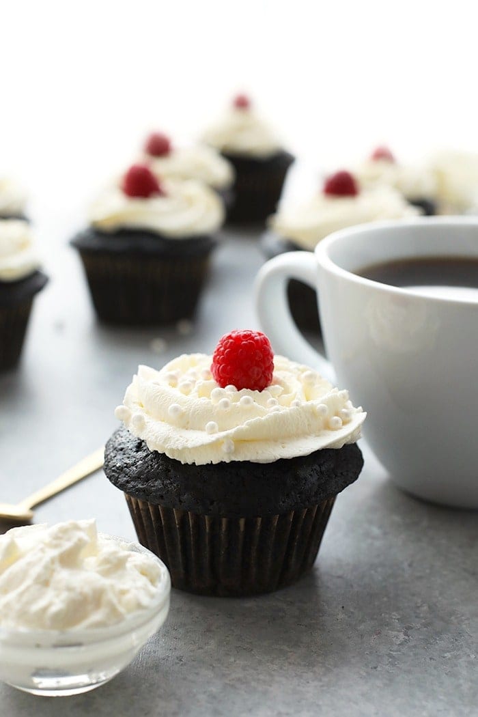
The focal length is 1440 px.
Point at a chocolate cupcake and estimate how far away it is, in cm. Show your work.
Location: (233, 464)
Edge pixels: (212, 593), (255, 333)
Apparent size = √((255 − 212)² + (593 − 333)²) = 264 px
Real size ≈ 7.6 cm
Distance from the camera = focal length × real size / apparent size = 1440 × 7.6 / 264 = 41.5 cm
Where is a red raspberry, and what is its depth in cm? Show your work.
Location: (244, 360)
Edge pixels: (212, 359), (273, 362)
Apparent size = √((273 − 212)² + (362 − 359)²) = 61 px
Real size ≈ 1.8 cm
Distance from the camera = focal length × real size / apparent size = 1440 × 1.8 / 61 = 42.5 cm
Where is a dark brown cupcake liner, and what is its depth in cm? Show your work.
Location: (231, 546)
Edge pixels: (141, 542), (318, 549)
Apparent size = √((318 − 141)² + (549 − 542)²) = 177 px
Real size ≈ 5.2 cm
Distance from the camera = focal length × real size / apparent size = 1440 × 5.2 / 177 = 42.3 cm
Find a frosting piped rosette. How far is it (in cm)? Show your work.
Location: (235, 414)
Edge pixels: (117, 407), (362, 418)
Apparent size = √((362 − 117)² + (418 − 407)²) = 245 px
Real size ≈ 7.0 cm
Distance from the camera = focal length × real size / apparent size = 1440 × 7.0 / 245 = 41.1 cm
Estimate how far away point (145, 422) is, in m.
0.42
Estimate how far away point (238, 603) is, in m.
0.42
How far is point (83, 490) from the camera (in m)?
0.47
